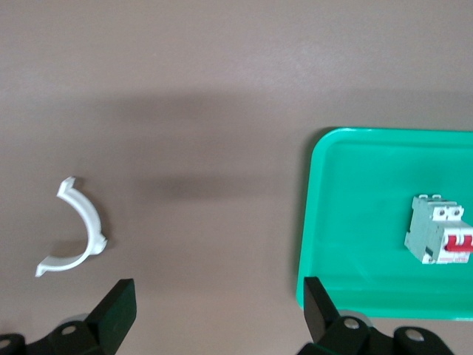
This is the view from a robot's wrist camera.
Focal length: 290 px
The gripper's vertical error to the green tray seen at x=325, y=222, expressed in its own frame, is 2.5 centimetres down.
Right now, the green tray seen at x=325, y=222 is 25.8 centimetres from the gripper tips.
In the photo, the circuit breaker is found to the right of the gripper.
